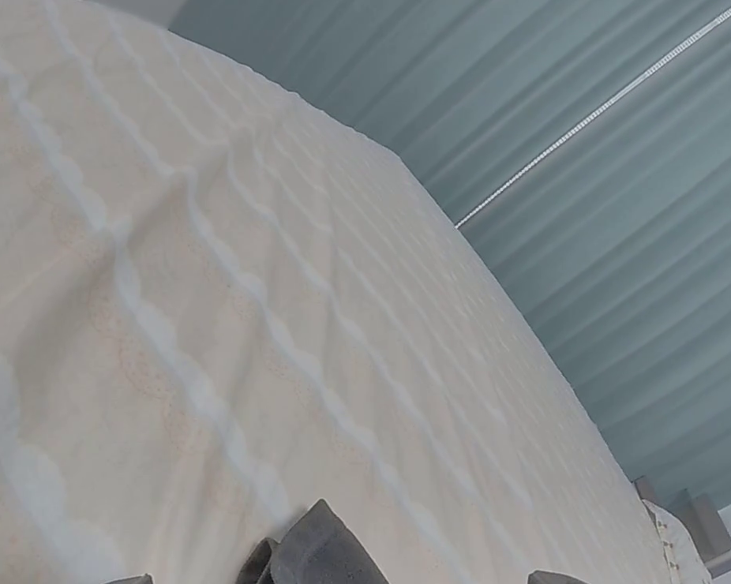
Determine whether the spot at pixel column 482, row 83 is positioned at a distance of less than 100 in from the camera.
yes
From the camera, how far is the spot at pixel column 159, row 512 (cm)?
approx. 11.1 cm
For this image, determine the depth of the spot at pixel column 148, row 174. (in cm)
approx. 22.8 cm
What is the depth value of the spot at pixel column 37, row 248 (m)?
approx. 0.138 m
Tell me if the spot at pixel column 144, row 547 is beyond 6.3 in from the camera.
no
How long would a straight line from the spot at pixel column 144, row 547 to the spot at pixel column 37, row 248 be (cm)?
approx. 12.3 cm
